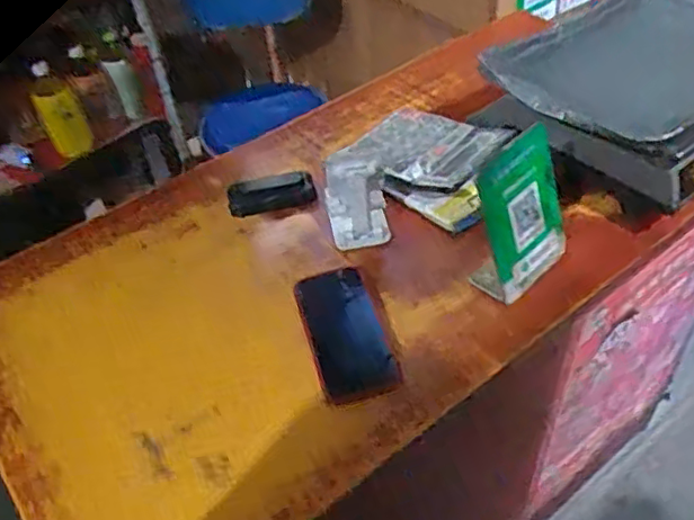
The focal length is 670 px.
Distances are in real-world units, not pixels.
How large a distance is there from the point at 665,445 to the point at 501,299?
107.6 cm

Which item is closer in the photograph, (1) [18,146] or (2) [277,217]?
(2) [277,217]

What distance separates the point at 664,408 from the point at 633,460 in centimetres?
16.2

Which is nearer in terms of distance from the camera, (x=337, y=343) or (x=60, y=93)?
(x=337, y=343)

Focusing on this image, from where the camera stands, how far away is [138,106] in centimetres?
188.6

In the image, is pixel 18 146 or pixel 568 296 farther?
pixel 18 146

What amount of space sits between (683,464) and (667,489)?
0.238 feet

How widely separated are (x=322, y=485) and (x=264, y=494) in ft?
0.17

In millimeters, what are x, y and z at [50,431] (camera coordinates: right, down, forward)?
(-291, 168, 656)

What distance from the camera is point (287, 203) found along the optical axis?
860 mm

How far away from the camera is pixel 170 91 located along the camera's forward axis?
1.87m

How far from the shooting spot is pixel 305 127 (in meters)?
1.01

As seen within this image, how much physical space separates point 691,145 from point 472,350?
1.071 ft

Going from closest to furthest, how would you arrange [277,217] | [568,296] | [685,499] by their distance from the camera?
[568,296]
[277,217]
[685,499]

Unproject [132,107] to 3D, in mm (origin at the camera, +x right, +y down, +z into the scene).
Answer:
(-598, -425, 1865)

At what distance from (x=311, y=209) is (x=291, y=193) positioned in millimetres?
38

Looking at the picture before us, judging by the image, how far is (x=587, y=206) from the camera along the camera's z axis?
31.88 inches

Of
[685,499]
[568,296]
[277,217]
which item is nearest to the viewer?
[568,296]

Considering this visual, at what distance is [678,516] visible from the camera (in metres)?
1.49

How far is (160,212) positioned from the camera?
2.861ft

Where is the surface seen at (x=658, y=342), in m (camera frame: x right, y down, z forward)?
(0.510, 0.135, 1.096)

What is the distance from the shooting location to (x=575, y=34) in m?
0.87

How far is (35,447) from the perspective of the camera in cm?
64.3
